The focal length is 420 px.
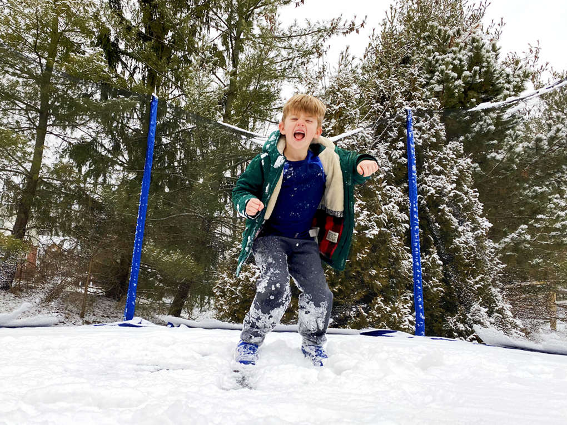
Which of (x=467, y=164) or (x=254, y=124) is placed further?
(x=254, y=124)

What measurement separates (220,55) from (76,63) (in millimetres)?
2270

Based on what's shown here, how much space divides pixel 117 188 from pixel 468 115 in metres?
3.15

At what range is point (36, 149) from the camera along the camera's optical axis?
2.76 metres

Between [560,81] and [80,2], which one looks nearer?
[560,81]

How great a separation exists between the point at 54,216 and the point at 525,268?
3.54 metres

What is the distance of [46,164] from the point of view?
110 inches

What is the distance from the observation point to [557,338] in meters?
3.00

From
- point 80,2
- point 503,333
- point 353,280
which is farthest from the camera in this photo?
point 80,2

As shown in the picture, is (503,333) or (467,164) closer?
(503,333)

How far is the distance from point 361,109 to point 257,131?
2.00 m

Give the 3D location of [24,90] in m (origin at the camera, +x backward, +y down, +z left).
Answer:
(-2.78, -0.83, 1.77)

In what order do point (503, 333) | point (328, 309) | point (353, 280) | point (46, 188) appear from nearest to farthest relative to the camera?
1. point (328, 309)
2. point (46, 188)
3. point (503, 333)
4. point (353, 280)

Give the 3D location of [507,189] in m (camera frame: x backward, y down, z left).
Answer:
(-3.68, -0.20, -1.93)

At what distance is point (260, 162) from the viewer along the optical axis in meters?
1.77

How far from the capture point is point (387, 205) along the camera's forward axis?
417cm

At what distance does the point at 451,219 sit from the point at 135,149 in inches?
115

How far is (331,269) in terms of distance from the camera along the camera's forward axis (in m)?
3.76

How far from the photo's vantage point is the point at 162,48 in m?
7.10

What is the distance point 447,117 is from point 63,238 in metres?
3.43

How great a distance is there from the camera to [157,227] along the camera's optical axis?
10.4 ft

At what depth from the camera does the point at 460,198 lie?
4.08m

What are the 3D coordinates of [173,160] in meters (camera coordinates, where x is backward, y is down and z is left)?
(-3.43, -0.43, 0.92)
